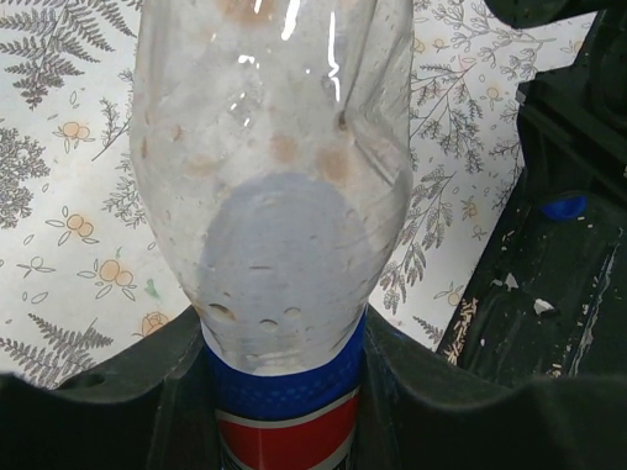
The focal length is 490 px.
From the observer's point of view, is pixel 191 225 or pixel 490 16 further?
pixel 490 16

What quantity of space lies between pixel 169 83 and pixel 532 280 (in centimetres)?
32.2

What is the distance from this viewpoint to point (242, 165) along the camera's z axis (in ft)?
0.224

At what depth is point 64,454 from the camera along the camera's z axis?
0.046 meters

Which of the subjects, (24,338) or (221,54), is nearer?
(221,54)

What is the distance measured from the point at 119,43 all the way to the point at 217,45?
29.0 cm

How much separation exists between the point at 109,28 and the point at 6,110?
0.086 metres

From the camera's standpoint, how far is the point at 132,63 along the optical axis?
0.315m

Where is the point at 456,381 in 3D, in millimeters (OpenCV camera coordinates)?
(22, 23, 76)

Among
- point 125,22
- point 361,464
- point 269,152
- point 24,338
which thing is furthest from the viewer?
point 125,22

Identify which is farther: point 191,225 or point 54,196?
point 54,196

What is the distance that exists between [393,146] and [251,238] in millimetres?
28

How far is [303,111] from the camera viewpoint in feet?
0.226

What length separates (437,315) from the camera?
314 mm

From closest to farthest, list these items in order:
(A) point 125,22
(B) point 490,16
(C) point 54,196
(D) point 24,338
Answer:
(D) point 24,338
(C) point 54,196
(A) point 125,22
(B) point 490,16

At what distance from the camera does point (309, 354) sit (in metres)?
0.083

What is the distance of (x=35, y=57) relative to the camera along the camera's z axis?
0.993 ft

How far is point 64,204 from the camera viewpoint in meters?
0.285

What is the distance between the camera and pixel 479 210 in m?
0.339

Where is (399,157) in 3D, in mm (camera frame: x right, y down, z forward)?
(14, -13, 80)

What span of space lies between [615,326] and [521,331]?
6.9 centimetres

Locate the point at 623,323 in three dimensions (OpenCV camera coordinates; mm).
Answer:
(213, 61, 339)

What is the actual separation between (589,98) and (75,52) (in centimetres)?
30.4
